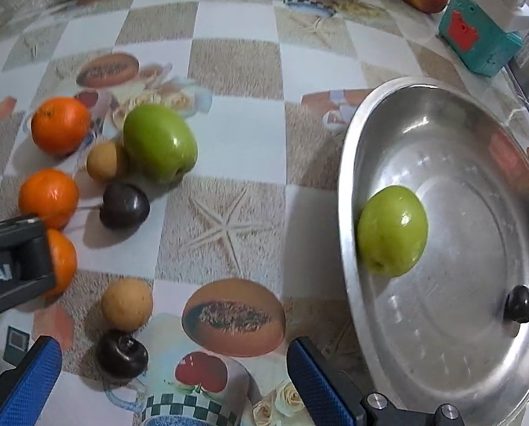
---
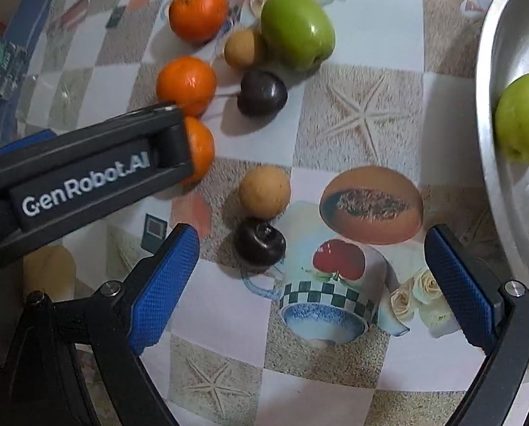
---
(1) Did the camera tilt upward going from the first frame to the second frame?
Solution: no
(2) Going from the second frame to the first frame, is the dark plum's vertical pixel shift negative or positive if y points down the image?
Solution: positive
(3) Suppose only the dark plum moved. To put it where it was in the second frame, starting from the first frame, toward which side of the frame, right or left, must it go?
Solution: right
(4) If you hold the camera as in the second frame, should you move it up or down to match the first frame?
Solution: up
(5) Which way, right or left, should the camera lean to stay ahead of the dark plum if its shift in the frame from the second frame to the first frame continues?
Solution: left
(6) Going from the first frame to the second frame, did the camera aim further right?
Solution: no
